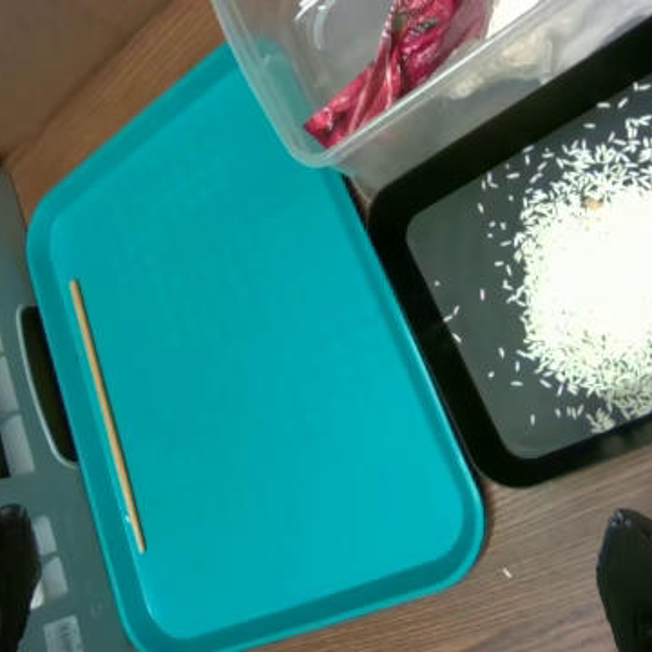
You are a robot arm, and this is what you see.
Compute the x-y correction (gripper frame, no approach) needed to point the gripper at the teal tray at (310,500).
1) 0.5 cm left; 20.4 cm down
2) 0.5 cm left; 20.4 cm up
1) 0.5 cm left; 20.4 cm down
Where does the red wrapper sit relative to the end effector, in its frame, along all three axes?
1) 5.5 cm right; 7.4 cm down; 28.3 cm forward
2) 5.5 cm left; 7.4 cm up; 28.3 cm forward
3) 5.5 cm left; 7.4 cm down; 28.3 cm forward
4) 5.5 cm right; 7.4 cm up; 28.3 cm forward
4) 5.5 cm right; 7.4 cm up; 28.3 cm forward
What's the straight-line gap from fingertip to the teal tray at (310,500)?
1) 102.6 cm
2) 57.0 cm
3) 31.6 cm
3) 31.6 cm
